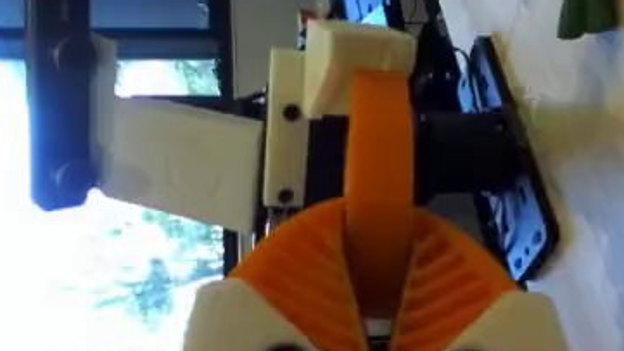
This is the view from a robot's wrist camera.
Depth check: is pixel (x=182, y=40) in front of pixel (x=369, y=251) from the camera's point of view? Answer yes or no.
No
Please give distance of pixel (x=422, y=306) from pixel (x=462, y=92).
Just about 44.0 cm.
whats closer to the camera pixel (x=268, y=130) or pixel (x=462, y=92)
Pixel (x=268, y=130).
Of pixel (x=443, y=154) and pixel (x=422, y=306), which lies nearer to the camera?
Pixel (x=422, y=306) is closest.
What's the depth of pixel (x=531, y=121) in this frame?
Approximately 44.9 cm.
